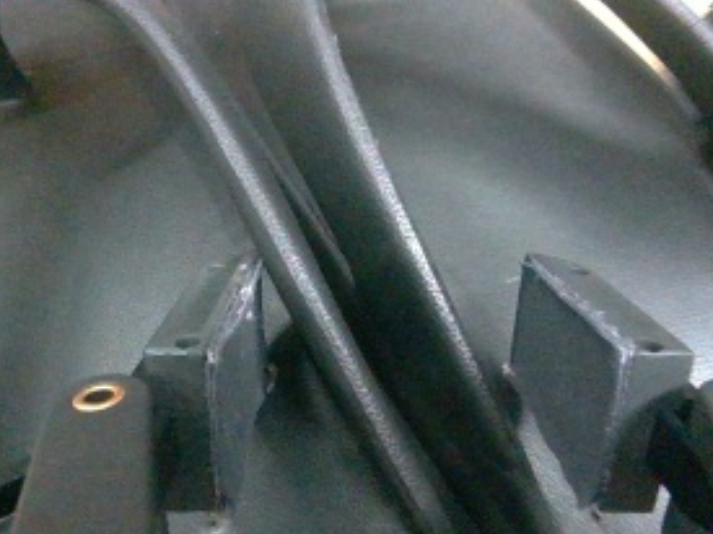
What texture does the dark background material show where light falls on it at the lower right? A fine, pebbled grain
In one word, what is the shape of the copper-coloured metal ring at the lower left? Round
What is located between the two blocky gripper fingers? Long black straps
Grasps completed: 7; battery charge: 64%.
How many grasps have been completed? 7 grasps
Identify whichever of the straps at column 361, row 294 and the spot at column 99, row 58 lies farther from the camera. spot at column 99, row 58
